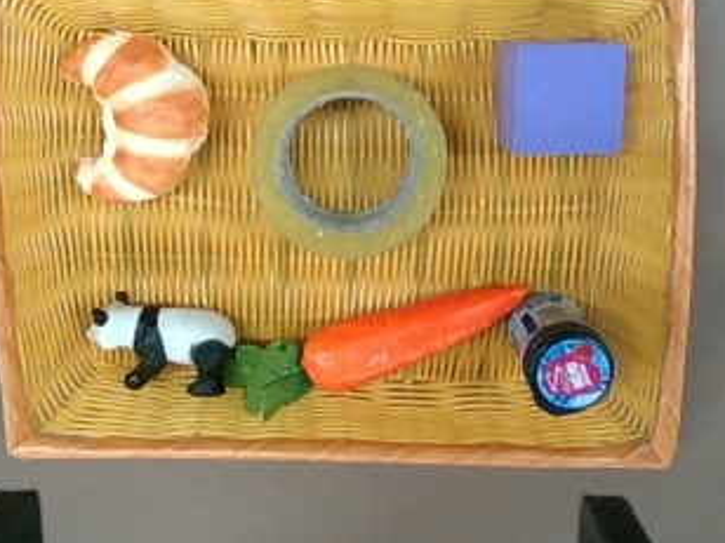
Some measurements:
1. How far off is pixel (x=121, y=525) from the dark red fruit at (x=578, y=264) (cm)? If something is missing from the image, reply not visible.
not visible
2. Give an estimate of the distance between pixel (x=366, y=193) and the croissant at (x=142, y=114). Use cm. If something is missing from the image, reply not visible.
Around 14.7 cm
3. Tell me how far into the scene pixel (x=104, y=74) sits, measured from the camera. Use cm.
Around 50.7 cm
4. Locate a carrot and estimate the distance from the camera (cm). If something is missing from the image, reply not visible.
(x=408, y=330), 56.2 cm
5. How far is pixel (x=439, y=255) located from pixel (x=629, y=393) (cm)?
Around 14.4 cm
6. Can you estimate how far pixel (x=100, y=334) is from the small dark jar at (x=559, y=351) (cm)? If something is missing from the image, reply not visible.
Around 27.4 cm
